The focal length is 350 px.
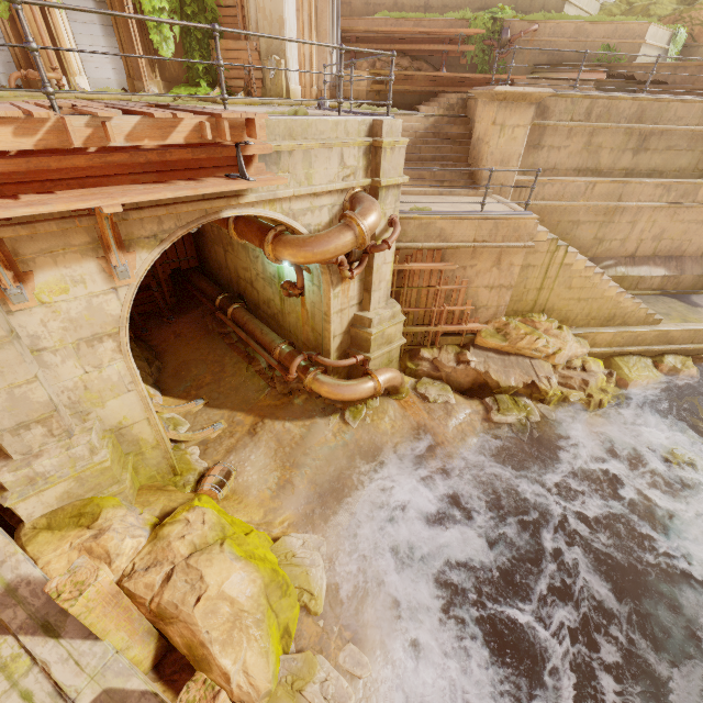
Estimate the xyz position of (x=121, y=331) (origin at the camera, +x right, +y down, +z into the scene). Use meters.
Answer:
(-3.43, -0.30, 5.23)

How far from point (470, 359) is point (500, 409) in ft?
5.16

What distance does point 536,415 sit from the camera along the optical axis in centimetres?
983

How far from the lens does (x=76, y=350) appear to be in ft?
16.3

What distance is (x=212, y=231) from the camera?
11.8 metres

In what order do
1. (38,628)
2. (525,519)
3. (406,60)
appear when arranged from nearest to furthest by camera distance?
(38,628) < (525,519) < (406,60)

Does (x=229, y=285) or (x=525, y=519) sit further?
(x=229, y=285)

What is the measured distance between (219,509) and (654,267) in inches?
632

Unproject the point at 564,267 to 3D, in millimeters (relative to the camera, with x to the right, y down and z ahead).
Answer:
(5839, -2308, 9656)

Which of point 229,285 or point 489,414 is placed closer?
point 489,414

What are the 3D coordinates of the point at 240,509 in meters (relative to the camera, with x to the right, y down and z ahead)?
(-2.21, 3.13, 6.98)

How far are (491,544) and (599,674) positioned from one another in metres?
2.39

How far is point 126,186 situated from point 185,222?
0.98 metres

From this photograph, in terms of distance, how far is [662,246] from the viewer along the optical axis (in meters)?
12.6

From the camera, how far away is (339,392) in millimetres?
8430

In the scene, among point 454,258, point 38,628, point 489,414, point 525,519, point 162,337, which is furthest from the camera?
point 162,337

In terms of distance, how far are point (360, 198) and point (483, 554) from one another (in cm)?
766

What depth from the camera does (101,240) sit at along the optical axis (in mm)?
4535

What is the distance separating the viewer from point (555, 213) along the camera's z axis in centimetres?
1147

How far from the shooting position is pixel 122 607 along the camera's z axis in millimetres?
4164

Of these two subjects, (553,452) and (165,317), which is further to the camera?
(165,317)

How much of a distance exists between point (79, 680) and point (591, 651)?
7.73 m

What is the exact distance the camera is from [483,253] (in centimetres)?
909
